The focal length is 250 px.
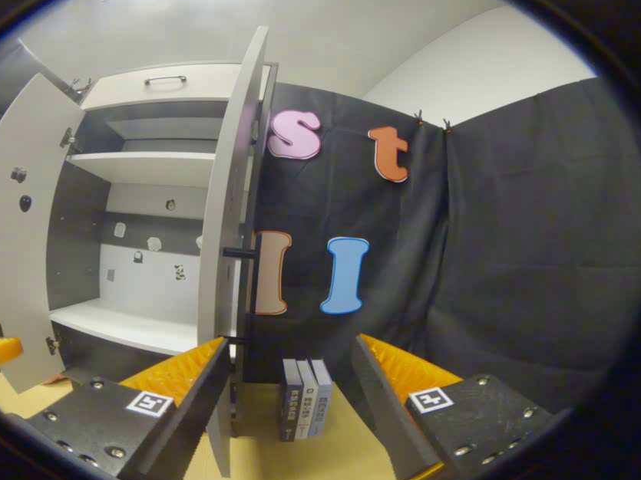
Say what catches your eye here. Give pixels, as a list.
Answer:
- tabletop [288, 463]

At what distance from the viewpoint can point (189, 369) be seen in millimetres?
95

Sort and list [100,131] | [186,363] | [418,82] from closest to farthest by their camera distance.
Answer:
[186,363]
[100,131]
[418,82]

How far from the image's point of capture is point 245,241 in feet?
1.273

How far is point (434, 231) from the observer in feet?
2.918

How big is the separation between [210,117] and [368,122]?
24.87 inches

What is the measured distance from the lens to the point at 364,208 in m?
0.828

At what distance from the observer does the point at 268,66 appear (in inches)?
17.49

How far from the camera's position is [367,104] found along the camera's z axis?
890mm

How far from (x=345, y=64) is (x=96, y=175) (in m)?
1.821

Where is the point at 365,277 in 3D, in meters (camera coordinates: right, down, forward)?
(0.157, 0.147, 0.822)

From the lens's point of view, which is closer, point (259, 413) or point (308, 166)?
point (259, 413)

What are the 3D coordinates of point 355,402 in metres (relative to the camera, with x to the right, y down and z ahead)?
(0.167, 0.752, 0.798)

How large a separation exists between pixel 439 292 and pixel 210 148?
0.983 metres

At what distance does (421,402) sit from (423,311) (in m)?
0.907

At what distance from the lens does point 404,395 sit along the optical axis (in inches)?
3.14

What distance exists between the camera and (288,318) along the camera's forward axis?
2.461 ft

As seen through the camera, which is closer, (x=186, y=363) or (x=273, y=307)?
(x=186, y=363)
